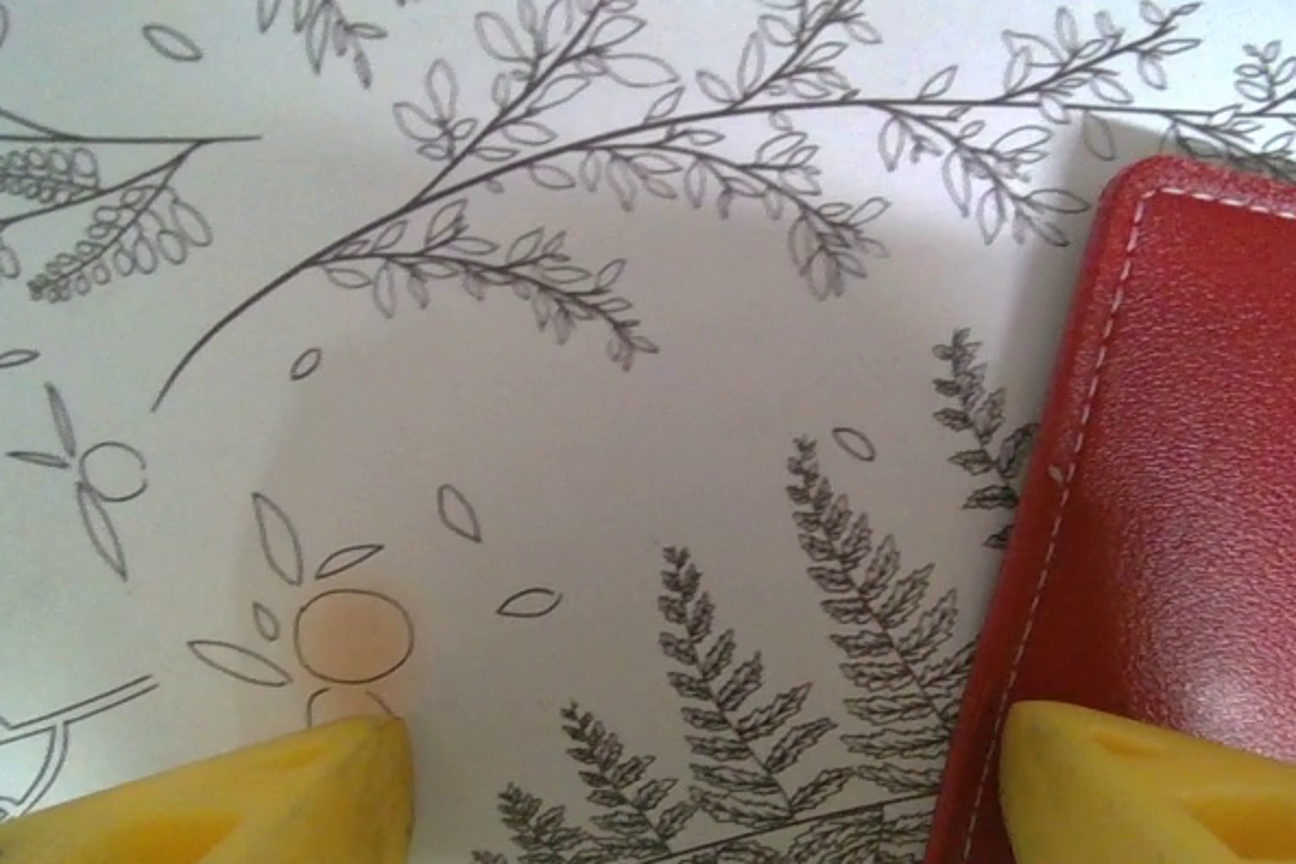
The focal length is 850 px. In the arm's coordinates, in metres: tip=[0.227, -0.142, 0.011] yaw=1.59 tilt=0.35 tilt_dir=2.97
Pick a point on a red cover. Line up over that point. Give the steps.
Red cover: pixel (1190, 585)
Spot straight below the gripper: (705, 739)
Offset right in the image ≈ 0.051 m
Offset up in the image ≈ 0.017 m
Image right, in the arm's axes = (cos(yaw), sin(yaw)) = (cos(1.59), sin(1.59)) = (-0.019, 1.000)
Image up, in the arm's axes = (-sin(yaw), cos(yaw)) = (-1.000, -0.019)
Move = offset right × image right + offset up × image up = 0.051 × (-0.019, 1.000) + 0.017 × (-1.000, -0.019) = (-0.018, 0.051) m
New position = tip + move = (0.227, -0.142) + (-0.018, 0.051) = (0.209, -0.091) m
Length of the move = √((-0.018)² + 0.051²) = 0.054 m
Lined up already (within 0.02 m)? 0.054 ≥ 0.02, so no
